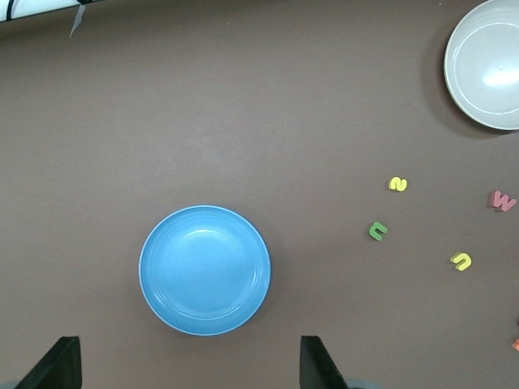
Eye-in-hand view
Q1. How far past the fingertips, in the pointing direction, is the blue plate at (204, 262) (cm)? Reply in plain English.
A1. 40.8 cm ahead.

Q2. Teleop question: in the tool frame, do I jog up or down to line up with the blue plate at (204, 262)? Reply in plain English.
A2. Move the gripper down.

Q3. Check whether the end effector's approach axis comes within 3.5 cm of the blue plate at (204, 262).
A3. No

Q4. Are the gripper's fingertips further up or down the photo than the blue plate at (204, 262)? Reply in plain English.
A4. The gripper's fingertips are further down in the photo.

